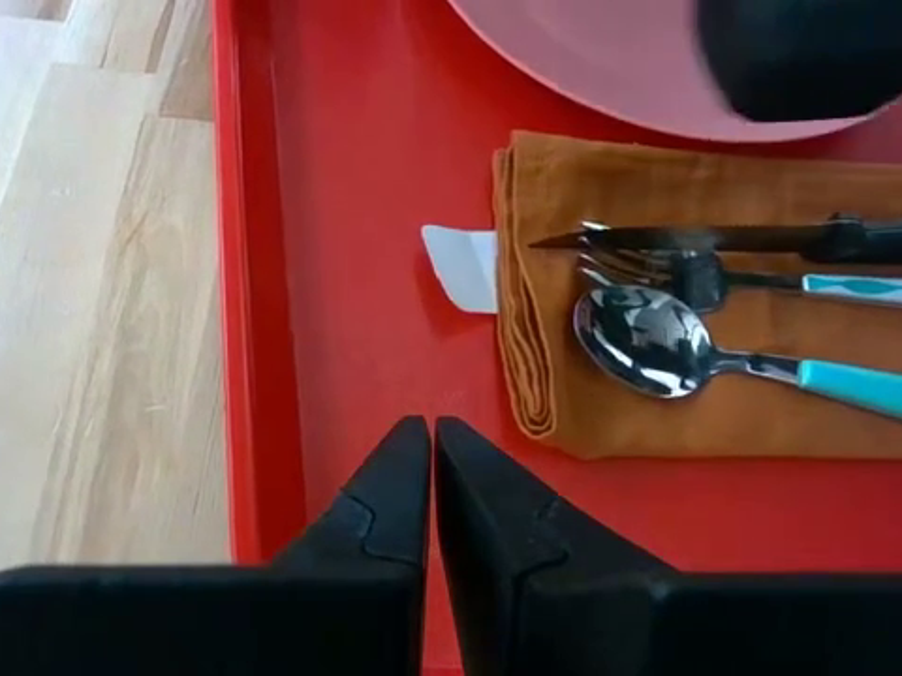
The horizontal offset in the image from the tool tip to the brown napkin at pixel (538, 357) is 44mm to the right.
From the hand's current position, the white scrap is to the right.
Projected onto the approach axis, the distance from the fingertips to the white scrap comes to 136mm.
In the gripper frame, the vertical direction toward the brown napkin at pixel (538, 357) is down.
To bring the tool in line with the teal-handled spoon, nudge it right.
